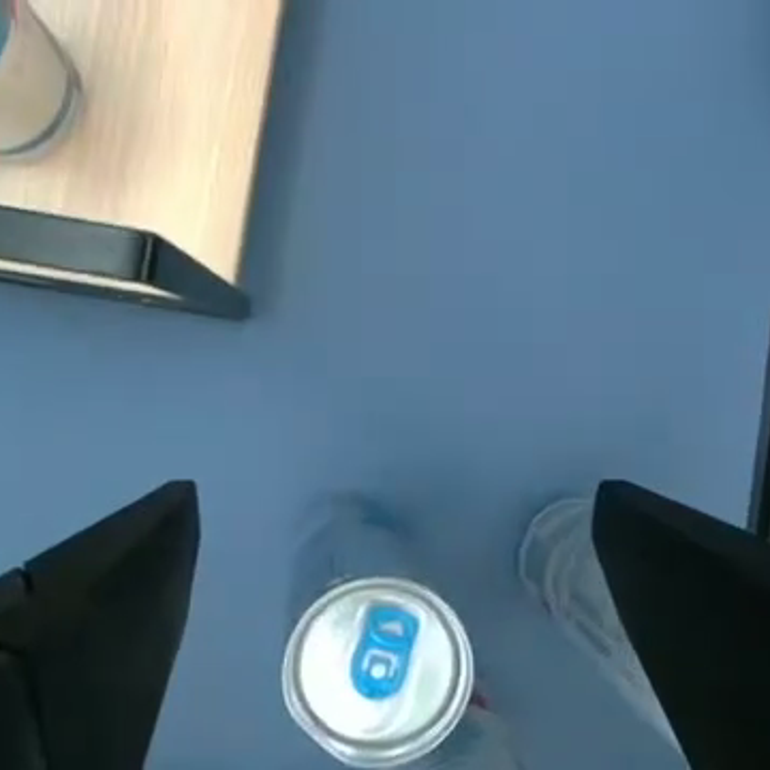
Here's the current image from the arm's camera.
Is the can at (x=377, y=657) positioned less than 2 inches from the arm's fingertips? no
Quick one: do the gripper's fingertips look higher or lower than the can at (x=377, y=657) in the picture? higher
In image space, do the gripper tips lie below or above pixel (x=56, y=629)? above
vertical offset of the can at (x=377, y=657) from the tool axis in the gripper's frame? 2.7 inches down
